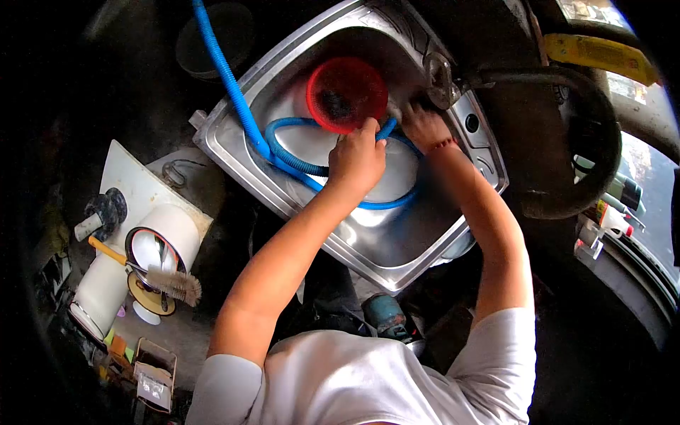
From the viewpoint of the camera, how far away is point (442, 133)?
0.352m

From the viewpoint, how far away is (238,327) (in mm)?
195

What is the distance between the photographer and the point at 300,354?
21.7 cm

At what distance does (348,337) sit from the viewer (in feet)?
0.880

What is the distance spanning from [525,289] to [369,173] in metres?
0.264

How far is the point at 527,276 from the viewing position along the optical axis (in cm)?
22.2

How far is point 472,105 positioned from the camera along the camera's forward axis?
0.338m

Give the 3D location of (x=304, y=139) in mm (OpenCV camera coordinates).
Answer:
(-125, -184, 482)

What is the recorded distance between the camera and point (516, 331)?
0.171m

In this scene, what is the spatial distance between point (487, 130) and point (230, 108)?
1.541ft

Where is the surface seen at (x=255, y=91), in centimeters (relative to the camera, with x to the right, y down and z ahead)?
(-14.4, -17.9, 24.7)

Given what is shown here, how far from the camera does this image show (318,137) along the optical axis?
0.496 m

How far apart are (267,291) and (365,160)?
0.663 feet

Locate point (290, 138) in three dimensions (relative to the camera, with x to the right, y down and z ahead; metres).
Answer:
(-0.156, -0.185, 0.469)

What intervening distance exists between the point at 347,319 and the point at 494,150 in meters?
0.468

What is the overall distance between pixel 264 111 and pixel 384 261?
41.9 centimetres

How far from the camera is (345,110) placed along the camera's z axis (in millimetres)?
436
